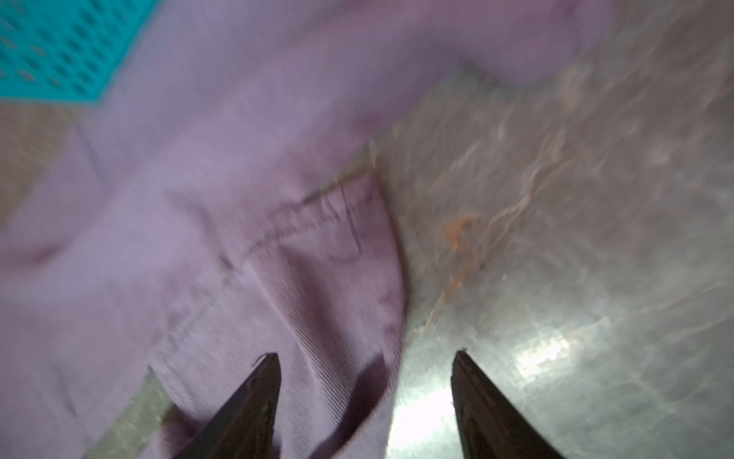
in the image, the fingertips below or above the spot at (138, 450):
above
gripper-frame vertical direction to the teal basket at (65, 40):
up
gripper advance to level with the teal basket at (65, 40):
14 centimeters
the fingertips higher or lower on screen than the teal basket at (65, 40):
lower
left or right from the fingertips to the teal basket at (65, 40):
left
